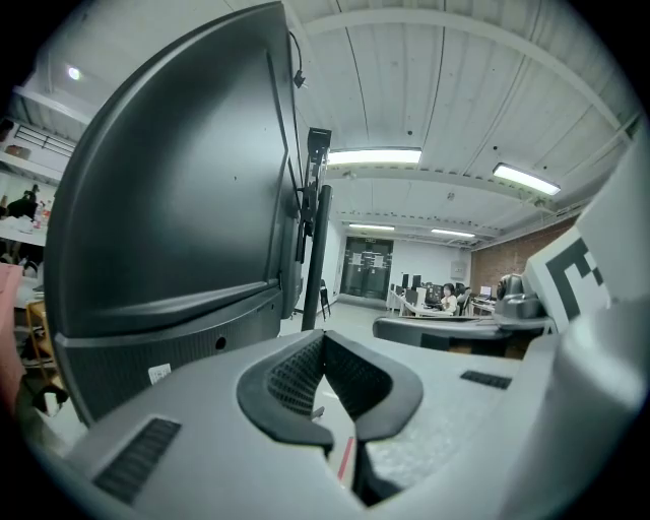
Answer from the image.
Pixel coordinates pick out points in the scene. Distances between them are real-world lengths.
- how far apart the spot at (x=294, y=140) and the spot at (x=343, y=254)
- 4783 mm
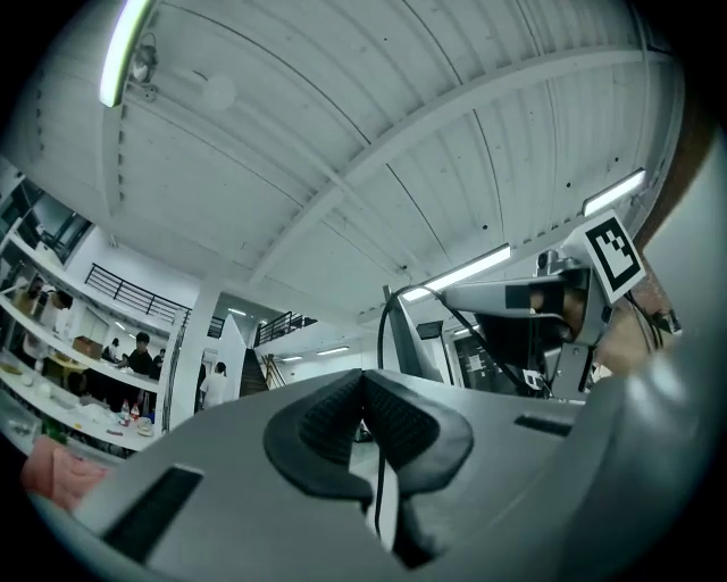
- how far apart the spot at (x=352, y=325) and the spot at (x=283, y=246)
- 2062 mm
